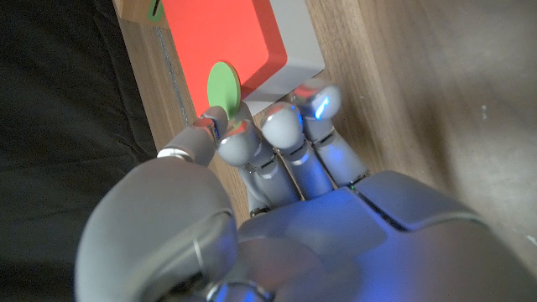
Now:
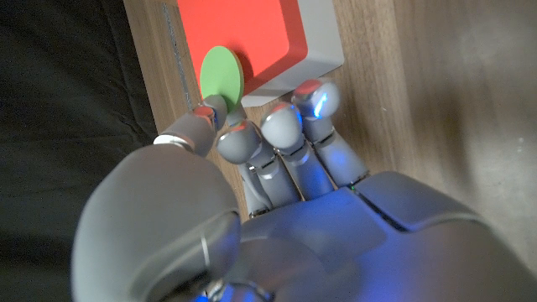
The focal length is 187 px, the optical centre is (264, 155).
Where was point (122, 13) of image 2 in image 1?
[120, 42]
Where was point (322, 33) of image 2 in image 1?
[298, 34]
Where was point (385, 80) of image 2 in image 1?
[359, 70]
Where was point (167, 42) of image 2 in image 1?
[162, 63]
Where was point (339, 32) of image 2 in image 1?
[314, 33]
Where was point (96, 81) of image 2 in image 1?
[96, 106]
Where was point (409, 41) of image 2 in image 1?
[376, 32]
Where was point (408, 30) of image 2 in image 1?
[373, 23]
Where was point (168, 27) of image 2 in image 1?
[163, 49]
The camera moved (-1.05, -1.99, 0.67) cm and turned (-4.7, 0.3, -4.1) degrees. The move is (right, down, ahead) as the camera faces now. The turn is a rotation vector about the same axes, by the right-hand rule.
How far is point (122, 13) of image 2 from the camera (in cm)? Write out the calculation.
In image 1: (120, 42)
Lens distortion: small, but non-square pixels can throw off triangulation
Estimated depth: about 56.1 cm
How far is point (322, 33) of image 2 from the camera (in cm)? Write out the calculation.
In image 1: (298, 34)
Lens distortion: small, but non-square pixels can throw off triangulation
Estimated depth: about 15.1 cm
